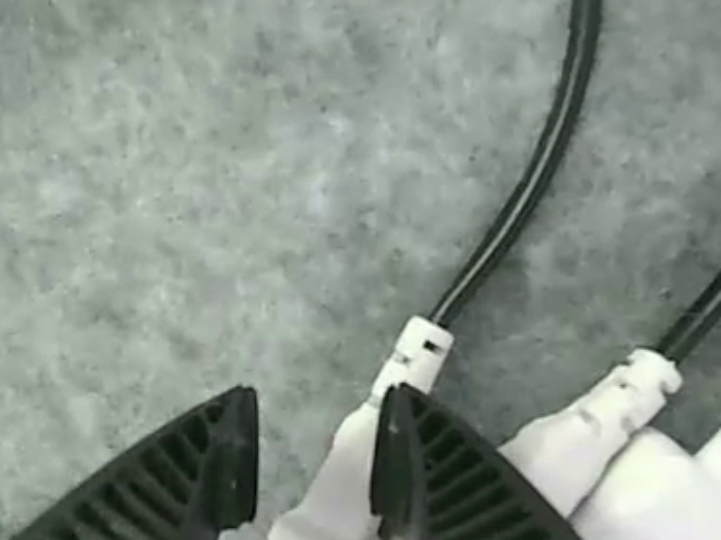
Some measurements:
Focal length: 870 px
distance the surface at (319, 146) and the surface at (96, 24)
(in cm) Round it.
4
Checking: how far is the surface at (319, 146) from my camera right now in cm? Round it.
13
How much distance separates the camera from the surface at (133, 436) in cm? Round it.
14
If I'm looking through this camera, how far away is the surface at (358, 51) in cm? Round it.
13
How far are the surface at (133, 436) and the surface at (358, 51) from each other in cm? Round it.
7
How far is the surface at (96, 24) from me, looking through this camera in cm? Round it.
14
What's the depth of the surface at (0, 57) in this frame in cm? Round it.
14
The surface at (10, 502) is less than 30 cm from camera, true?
Yes.
